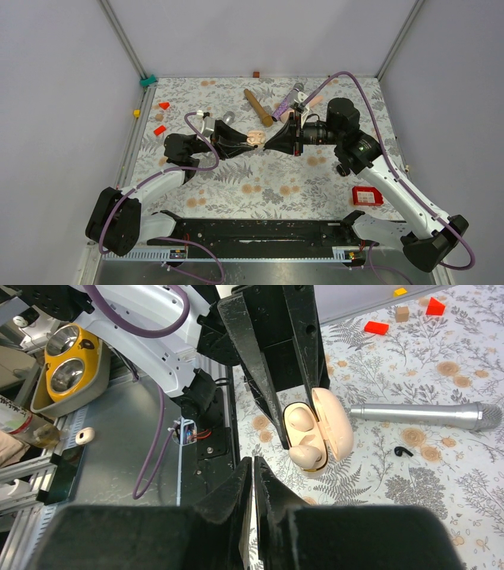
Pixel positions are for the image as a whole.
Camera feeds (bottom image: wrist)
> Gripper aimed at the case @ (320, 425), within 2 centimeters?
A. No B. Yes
A
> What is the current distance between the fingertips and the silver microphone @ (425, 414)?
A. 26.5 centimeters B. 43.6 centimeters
B
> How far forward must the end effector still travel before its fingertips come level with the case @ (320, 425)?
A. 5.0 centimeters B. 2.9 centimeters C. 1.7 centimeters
B
